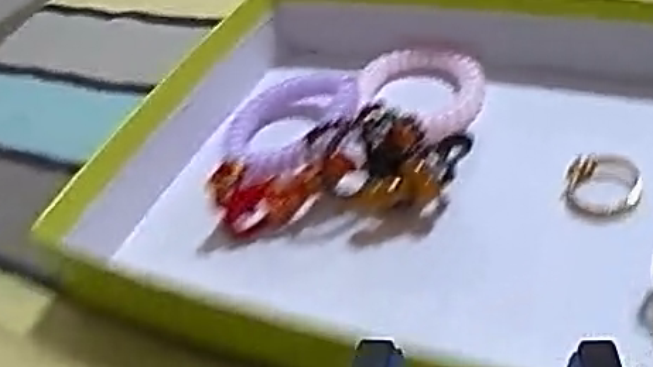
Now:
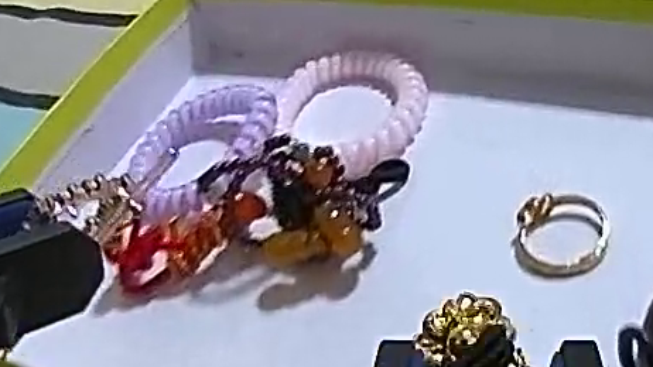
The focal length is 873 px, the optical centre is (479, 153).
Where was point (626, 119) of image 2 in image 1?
[651, 102]
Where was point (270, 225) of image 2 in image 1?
[359, 179]
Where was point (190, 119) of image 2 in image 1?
[275, 101]
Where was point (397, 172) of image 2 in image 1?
[463, 143]
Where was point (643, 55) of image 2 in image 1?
out of view
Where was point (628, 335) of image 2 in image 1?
out of view
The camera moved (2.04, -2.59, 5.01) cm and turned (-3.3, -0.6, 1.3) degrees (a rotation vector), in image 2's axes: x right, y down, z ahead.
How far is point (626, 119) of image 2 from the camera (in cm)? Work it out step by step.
Match in image 1: (651, 102)
Lens distortion: small
With the camera's turn undone = (651, 102) rotated by (3.3, 0.6, -1.3) degrees = (660, 47)
Disparity in y = 47 − 119 = -72 px
Pixels from centre = 47 − 153 = -106 px
Depth = (focal length × move down − pixels from centre × move ahead) / disparity = (873 × (-2.59) − (-106) × 5.01) / (-72) = (-2261.07 − (-531.06)) / (-72) = -1730.01 / (-72) = 24.0 cm
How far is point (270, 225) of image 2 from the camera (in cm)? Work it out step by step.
Match in image 1: (359, 179)
Lens distortion: small
With the camera's turn undone = (359, 179) rotated by (3.3, 0.6, -1.3) degrees = (368, 131)
Disparity in x = 368 − 270 = 98 px
Pixels from centre = 368 − 479 = -111 px
Depth = (focal length × move right − pixels from centre × move ahead) / disparity = (873 × 2.04 − (-111) × 5.01) / 98 = (1780.92 − (-556.11)) / 98 = 2337.03 / 98 = 23.8 cm
